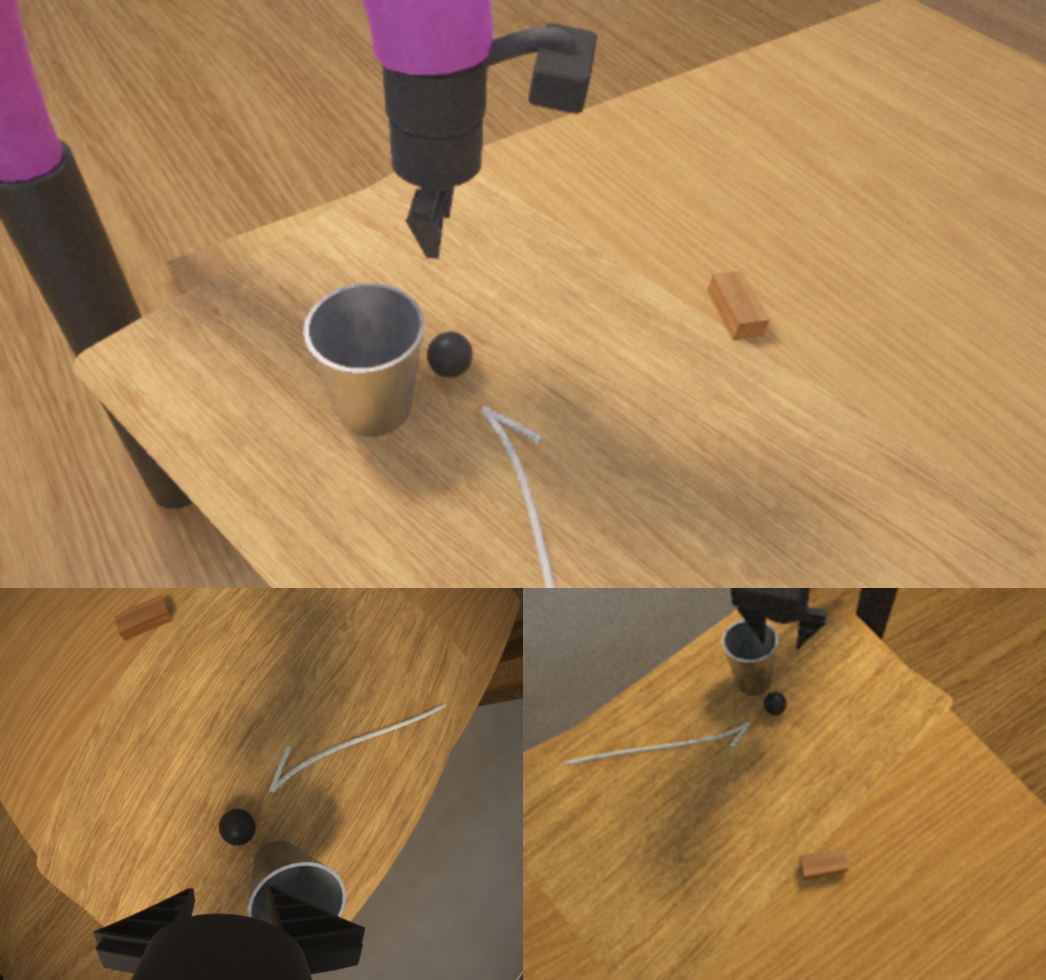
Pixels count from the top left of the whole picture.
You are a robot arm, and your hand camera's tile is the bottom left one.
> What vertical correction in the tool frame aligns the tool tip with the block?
253 mm up.
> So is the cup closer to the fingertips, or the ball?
The ball.
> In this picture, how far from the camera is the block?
239 mm.
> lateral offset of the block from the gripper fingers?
111 mm left.
